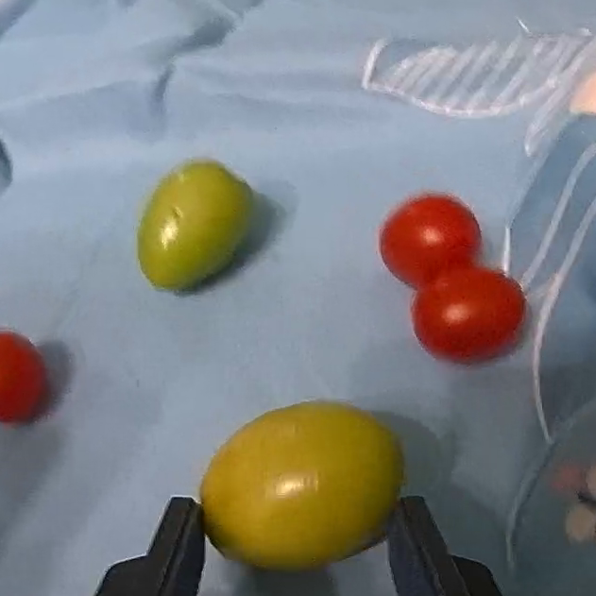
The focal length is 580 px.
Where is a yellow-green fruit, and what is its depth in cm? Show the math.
Pixel: (302, 488)
Edges: (287, 407), (318, 566)
Size in pixels = √((318 - 287)² + (566 - 407)²) = 162 px
True size ≈ 3.3 cm
Distance from the camera = focal length × true size / size in pixels = 580 × 3.3 / 162 = 11.8 cm
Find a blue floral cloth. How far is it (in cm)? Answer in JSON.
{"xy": [334, 15], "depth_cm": 26.8}
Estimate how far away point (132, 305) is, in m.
0.188
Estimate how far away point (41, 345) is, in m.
0.186
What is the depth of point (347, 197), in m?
0.194
